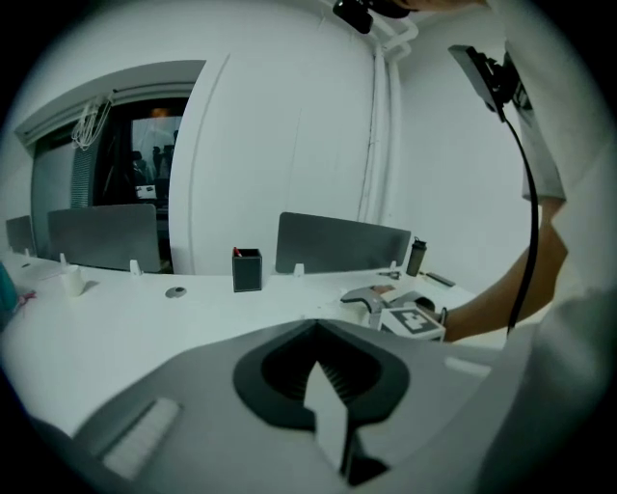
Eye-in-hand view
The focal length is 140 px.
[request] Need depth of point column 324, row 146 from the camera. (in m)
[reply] 0.724m
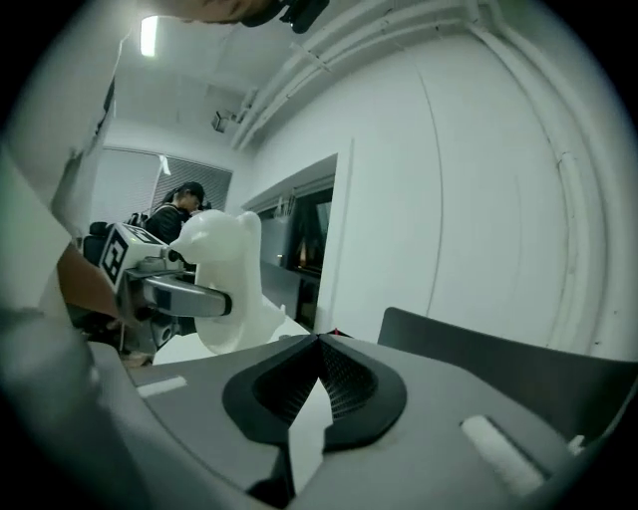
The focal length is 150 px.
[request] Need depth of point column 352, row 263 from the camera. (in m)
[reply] 0.739m
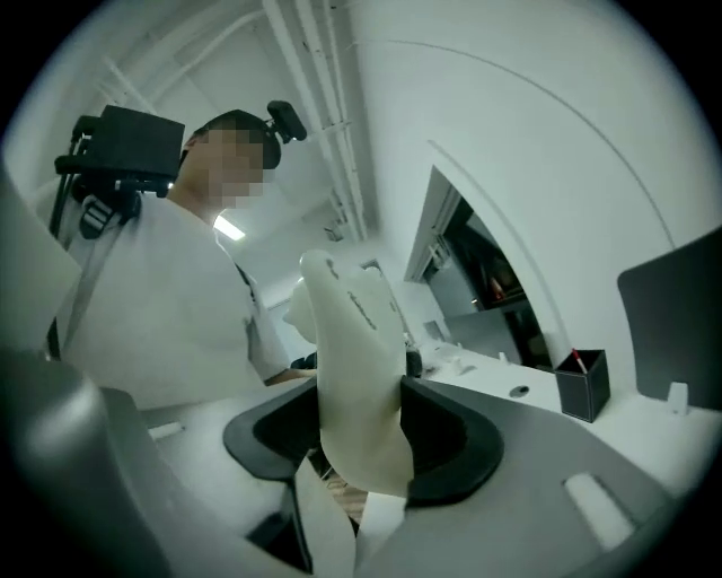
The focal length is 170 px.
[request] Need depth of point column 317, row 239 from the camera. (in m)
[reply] 3.133m
